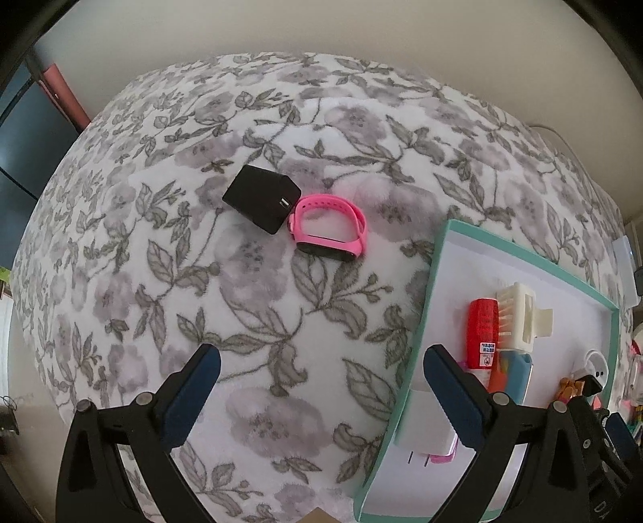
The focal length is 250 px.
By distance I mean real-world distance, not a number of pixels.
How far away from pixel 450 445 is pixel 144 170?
1.259ft

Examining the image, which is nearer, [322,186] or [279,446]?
[279,446]

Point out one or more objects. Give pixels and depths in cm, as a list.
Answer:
- black charger block [261,197]: 16.8 cm
- pink smartwatch [330,229]: 19.4 cm
- teal-rimmed tray [426,306]: 14.5 cm

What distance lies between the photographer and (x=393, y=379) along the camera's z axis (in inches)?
6.30

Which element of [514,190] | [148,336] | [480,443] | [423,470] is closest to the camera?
[480,443]

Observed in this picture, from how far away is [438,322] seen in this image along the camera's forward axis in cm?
16.6

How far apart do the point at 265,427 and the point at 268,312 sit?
0.087 meters

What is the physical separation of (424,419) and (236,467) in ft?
0.476

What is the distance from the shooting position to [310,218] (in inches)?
7.82

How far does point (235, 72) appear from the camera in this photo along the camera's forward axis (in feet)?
0.951

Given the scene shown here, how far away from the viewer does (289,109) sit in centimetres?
23.8

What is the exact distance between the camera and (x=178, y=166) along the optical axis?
0.219 metres

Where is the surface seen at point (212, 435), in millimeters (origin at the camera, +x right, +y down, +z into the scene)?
(-85, 124, 151)

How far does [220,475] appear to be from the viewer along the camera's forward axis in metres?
0.140

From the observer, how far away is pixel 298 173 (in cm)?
20.4

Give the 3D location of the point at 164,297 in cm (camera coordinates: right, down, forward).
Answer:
(-13.6, 1.8, 18.5)

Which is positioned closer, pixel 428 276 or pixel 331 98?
pixel 428 276

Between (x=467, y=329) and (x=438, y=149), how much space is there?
0.586 feet
